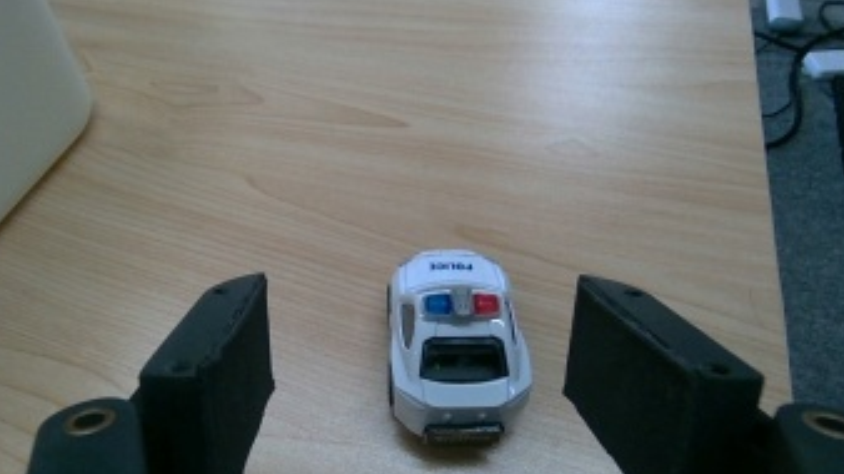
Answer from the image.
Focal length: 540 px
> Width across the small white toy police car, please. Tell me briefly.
That'd be about 1.5 inches.
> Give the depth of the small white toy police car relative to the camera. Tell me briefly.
Approximately 5.9 inches.
